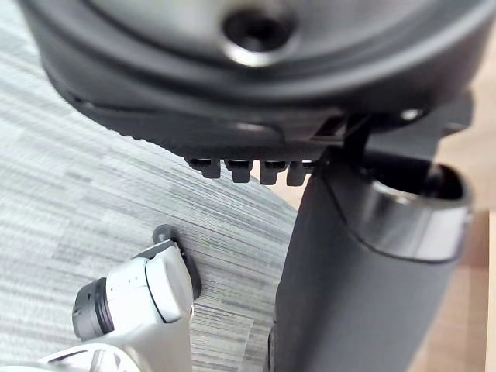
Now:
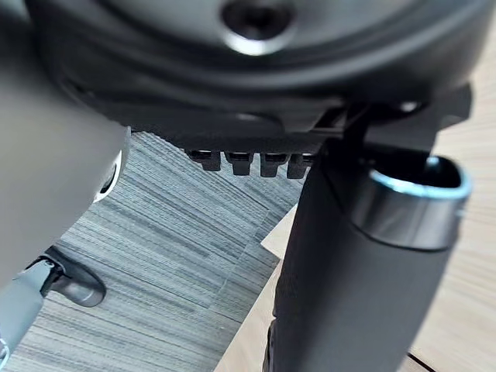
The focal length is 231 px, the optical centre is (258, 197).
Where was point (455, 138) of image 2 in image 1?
hidden
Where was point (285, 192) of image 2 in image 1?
[264, 293]
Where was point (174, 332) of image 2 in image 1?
out of view
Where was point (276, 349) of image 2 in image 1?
on the gripper
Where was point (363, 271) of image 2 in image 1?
moved
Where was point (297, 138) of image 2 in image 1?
on the gripper
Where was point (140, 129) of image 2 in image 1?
on the gripper
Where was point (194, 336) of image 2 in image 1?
out of view
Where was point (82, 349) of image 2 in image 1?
out of view
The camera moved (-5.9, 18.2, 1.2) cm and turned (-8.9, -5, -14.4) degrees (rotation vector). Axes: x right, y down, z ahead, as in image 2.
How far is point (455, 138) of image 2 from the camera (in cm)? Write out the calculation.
In image 1: hidden, so can't triangulate
Depth ≈ 44.0 cm
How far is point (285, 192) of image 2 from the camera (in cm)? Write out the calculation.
In image 1: (264, 293)
Lens distortion: small
Corrected for the turn = (264, 293) rotated by (8.9, 5, 14.4) degrees = (265, 255)
Shift in y = 255 − 192 = 63 px
Pixels from centre = 255 − 197 = 58 px
Depth = (focal length × move down − pixels from centre × move ahead) / shift = (231 × 18.2 − 58 × 1.2) / 63 = (4204.2 − 69.6) / 63 = 4134.6 / 63 = 65.6 cm
